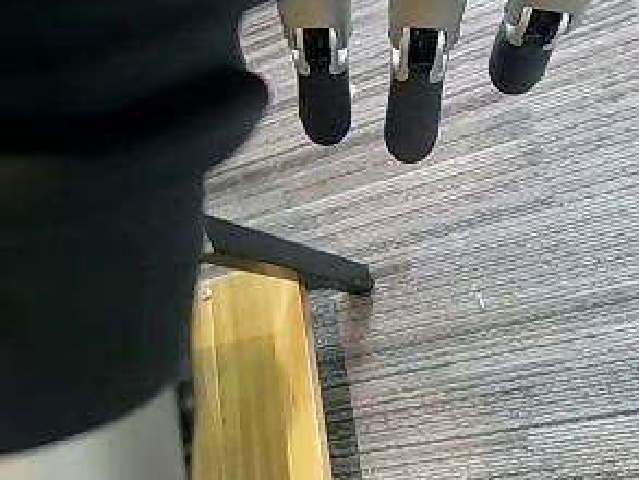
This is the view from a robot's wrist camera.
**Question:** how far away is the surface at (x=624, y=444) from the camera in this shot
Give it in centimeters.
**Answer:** Roughly 49.7 centimeters.

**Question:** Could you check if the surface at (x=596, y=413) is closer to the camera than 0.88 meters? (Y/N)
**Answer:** Y.

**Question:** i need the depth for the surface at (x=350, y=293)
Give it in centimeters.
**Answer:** Roughly 60.4 centimeters.

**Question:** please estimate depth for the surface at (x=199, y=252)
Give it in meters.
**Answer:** Roughly 0.066 meters.

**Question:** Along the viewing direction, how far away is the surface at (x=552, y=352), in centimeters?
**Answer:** Roughly 52.8 centimeters.

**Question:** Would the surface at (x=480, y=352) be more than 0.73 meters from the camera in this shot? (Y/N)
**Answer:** N.

